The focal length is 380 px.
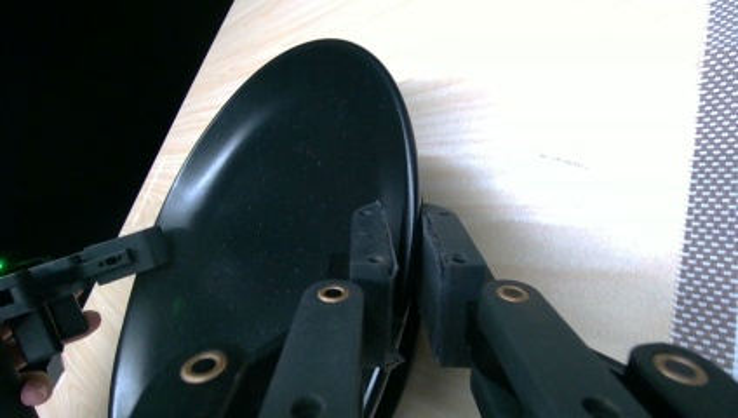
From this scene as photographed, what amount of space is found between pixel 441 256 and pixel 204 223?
0.197 metres

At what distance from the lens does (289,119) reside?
0.216 metres

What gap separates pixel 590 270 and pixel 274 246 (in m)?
0.144

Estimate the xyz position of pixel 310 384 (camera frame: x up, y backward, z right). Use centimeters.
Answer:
(-2.4, -5.1, -0.8)

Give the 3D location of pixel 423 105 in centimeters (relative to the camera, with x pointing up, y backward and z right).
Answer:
(5.4, -20.0, 2.9)

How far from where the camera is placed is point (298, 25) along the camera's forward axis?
34.4cm

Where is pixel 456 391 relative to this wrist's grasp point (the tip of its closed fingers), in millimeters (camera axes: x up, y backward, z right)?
(-57, -20, 22)

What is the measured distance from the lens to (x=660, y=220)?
114mm

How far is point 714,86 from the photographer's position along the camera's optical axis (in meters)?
0.119

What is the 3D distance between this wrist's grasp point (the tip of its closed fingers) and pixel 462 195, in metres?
0.061

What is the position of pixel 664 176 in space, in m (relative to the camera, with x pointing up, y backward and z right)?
(0.010, -0.118, 0.093)

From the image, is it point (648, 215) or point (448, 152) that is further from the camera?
point (448, 152)

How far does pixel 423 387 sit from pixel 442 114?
0.408 feet

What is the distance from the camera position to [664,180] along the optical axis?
117 millimetres

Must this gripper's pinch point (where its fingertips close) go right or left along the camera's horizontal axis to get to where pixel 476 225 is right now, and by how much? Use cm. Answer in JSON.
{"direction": "right", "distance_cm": 3.5}

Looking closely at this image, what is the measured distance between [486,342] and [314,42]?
177 mm

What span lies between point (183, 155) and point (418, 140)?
0.303m

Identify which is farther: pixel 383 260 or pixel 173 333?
pixel 173 333

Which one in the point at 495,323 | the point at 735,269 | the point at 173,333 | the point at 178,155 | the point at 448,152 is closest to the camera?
the point at 495,323

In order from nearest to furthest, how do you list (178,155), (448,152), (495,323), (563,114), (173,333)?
(495,323) → (563,114) → (448,152) → (173,333) → (178,155)

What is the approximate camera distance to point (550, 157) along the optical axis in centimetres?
14.4

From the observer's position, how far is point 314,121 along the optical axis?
0.659 ft

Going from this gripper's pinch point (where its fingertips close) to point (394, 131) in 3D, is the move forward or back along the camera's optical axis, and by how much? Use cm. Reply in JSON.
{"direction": "forward", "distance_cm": 2.4}

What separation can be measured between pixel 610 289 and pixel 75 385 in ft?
1.437

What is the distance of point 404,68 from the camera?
0.222m

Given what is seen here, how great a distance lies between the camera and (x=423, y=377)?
0.142 metres

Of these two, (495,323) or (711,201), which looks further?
(711,201)
